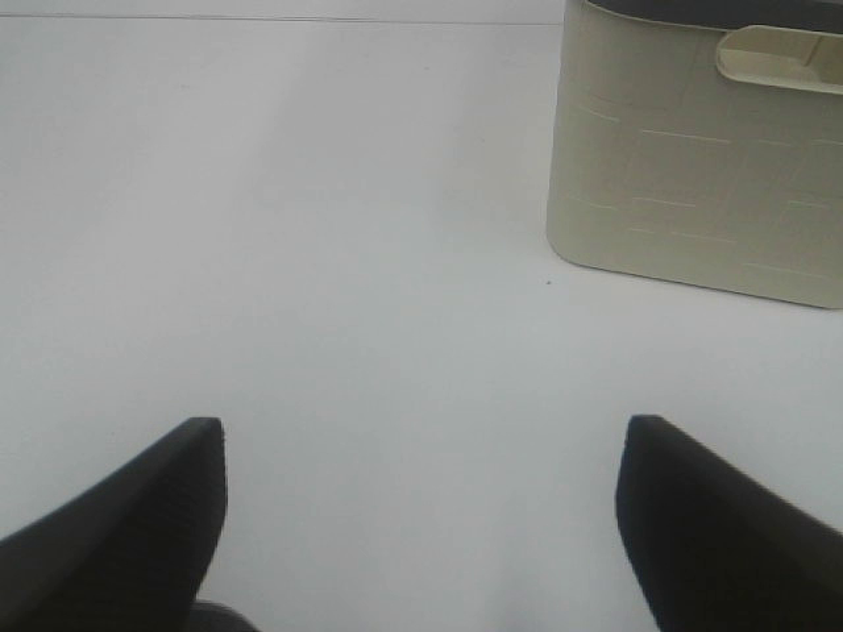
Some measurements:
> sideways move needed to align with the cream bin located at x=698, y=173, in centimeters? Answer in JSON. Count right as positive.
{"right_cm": 16}
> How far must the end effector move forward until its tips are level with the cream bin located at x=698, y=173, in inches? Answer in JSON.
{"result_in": 10}
